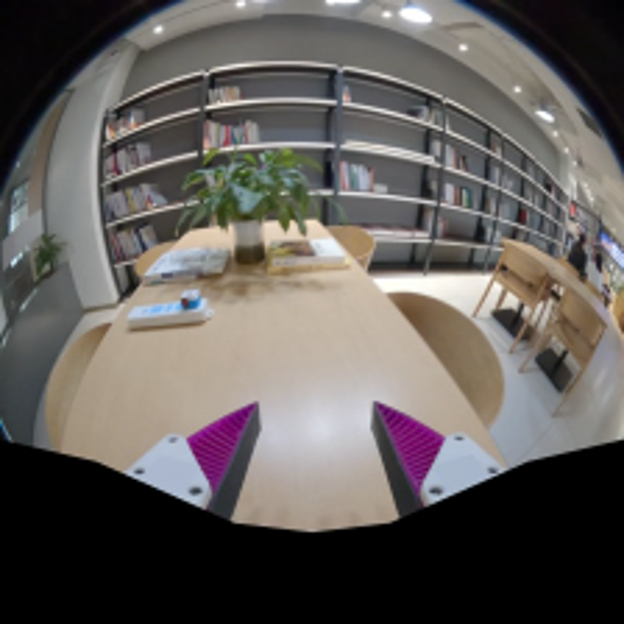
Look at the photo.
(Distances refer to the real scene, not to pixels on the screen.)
The vector from the point at 215,196 to the point at 129,185 has a length of 211 cm.
The point at 263,318 sits 49 cm from the camera.
Straight-line distance, the point at 363,327 to the point at 246,310: 25 cm.
Weighing the point at 215,196 against the point at 129,185 for camera distance, the nearer is the point at 215,196.
Of the point at 474,207 and the point at 246,310, the more remote from the camera is the point at 474,207.
Between the point at 430,182 and the point at 363,327, the one that lies farther from the camera is the point at 430,182.
The actual distance between the point at 263,318 and the point at 430,182 is close to 249 cm.
